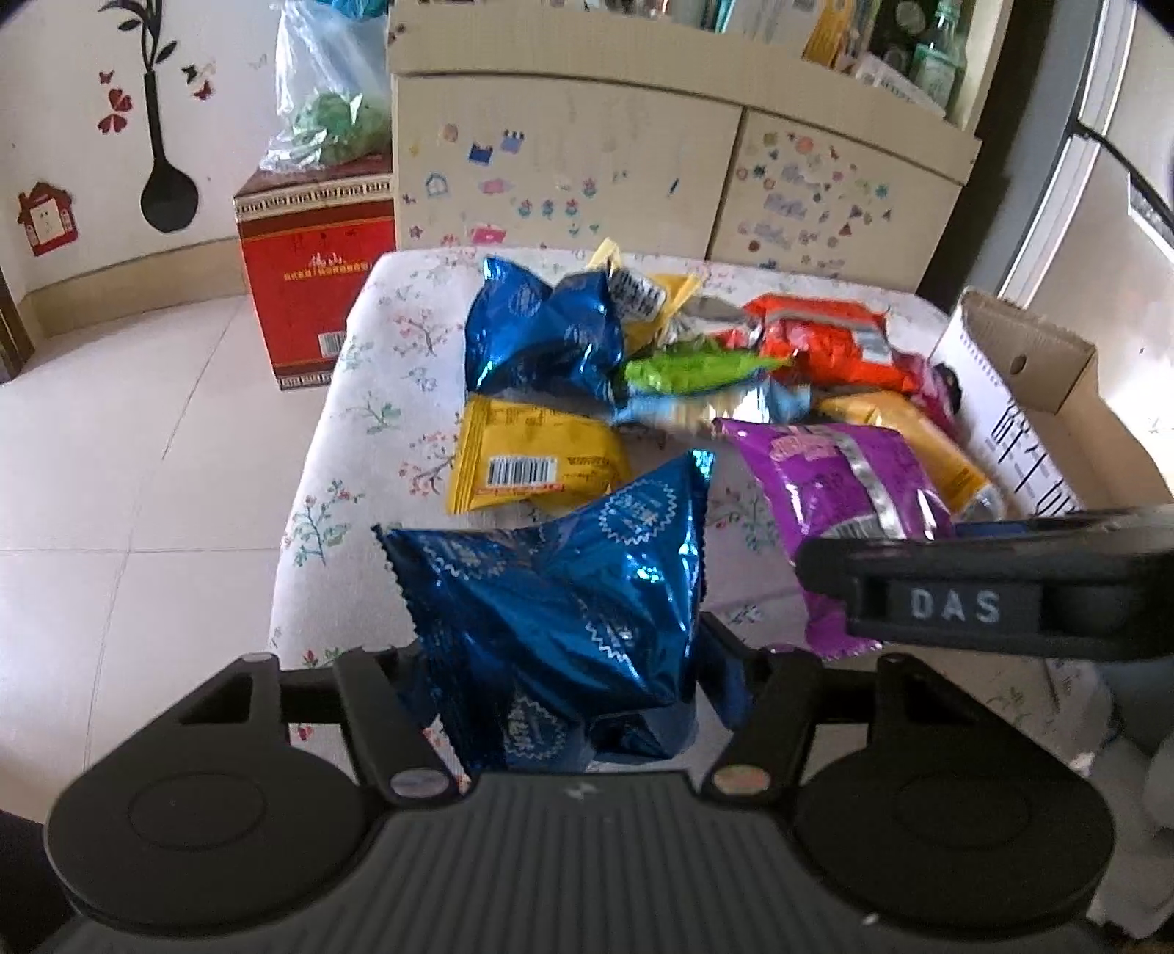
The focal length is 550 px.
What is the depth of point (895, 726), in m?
0.066
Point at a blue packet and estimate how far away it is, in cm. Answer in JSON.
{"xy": [556, 634], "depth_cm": 10.1}
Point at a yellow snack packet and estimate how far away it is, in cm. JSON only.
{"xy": [515, 452], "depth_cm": 23.2}
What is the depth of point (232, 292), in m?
0.822
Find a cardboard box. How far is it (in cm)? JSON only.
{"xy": [315, 233], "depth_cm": 52.1}
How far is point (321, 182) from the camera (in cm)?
47.9
